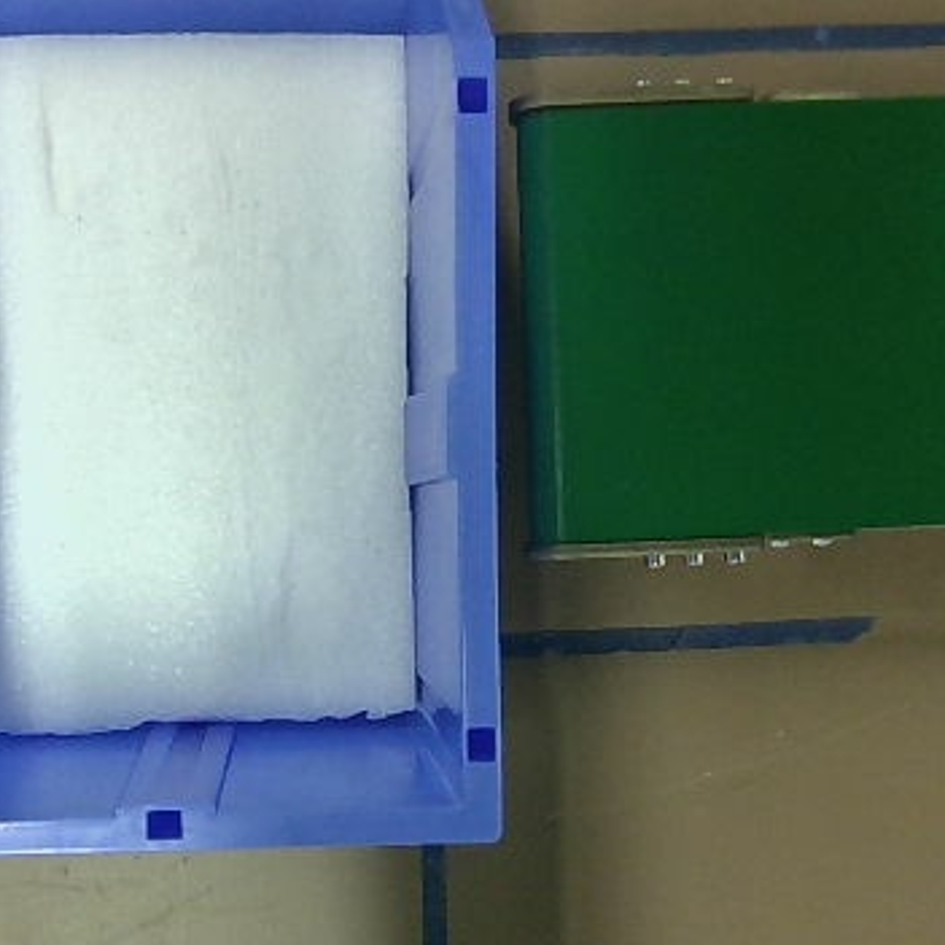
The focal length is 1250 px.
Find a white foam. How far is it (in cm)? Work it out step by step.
Location: (179, 208)
Opposite edges: (171, 36), (189, 717)
Apparent size = √((189 − 171)² + (717 − 36)²) = 681 px
Actual size ≈ 25.4 cm
Distance from the camera = focal length × actual size ÷ apparent size = 1250 × 25.4 ÷ 681 = 46.6 cm
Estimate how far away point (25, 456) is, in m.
0.468
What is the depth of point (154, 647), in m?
0.474
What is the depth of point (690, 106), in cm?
42.8
